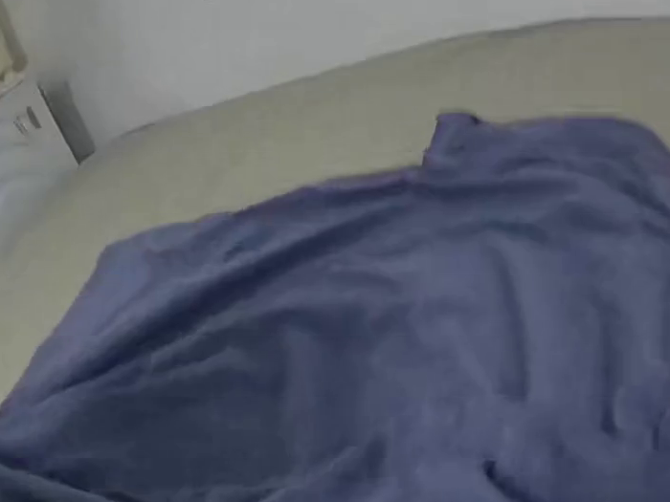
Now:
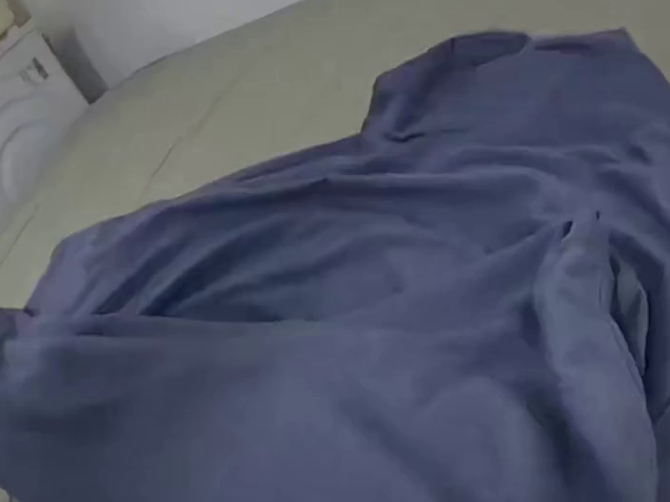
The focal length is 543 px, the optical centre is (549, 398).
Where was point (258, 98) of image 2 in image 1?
[265, 171]
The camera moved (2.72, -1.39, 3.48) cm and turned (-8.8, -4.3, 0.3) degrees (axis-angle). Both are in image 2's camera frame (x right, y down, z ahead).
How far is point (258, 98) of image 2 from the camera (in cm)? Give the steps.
Match in image 1: (265, 171)
Lens distortion: too large to triangulate
Depth by eye ≈ 48.4 cm
